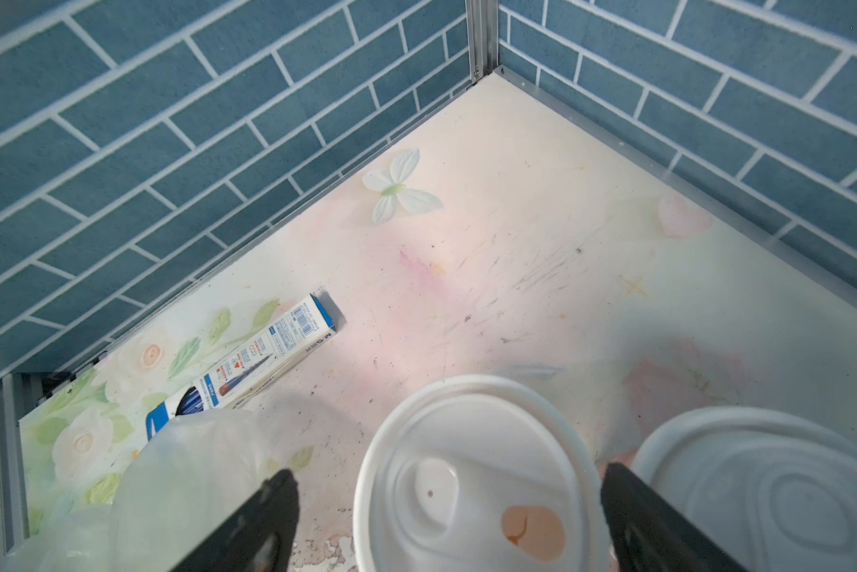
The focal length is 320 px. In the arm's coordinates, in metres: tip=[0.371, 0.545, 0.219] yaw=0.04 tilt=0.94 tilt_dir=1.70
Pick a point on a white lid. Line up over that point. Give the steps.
White lid: at (768, 481)
Where the gripper would land: (473, 475)
Gap right in the image ≈ 0.099 m
Gap up in the image ≈ 0.000 m
Image right, in the arm's axes = (cos(yaw), sin(yaw)) = (cos(0.04), sin(0.04)) = (0.999, 0.040)
Image up, in the arm's axes = (-sin(yaw), cos(yaw)) = (-0.040, 0.999)
Move = gap right × image right + gap up × image up = 0.099 × (0.999, 0.040) + 0.000 × (-0.040, 0.999) = (0.099, 0.004) m
Goal = tip + move = (0.371, 0.545) + (0.099, 0.004) = (0.470, 0.549) m
Distance to move = √(0.099² + 0.004²) = 0.099 m
Lined up to begin with (within 0.02 m)? 0.099 ≥ 0.02, so no
